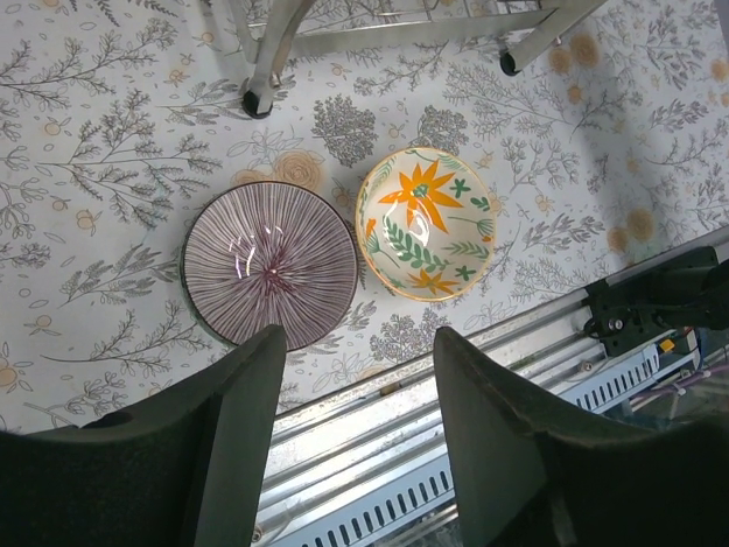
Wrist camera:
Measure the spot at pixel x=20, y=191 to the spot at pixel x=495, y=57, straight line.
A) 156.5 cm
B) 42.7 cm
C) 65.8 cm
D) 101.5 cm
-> B
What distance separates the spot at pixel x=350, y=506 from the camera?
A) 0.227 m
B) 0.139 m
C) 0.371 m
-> C
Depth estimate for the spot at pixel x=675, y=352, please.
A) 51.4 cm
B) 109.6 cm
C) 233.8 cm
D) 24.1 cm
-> A
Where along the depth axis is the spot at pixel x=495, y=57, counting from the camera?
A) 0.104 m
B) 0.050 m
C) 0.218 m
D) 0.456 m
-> D
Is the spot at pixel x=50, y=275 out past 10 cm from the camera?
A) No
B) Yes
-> B
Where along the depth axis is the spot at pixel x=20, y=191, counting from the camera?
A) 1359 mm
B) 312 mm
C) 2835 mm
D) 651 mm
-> B
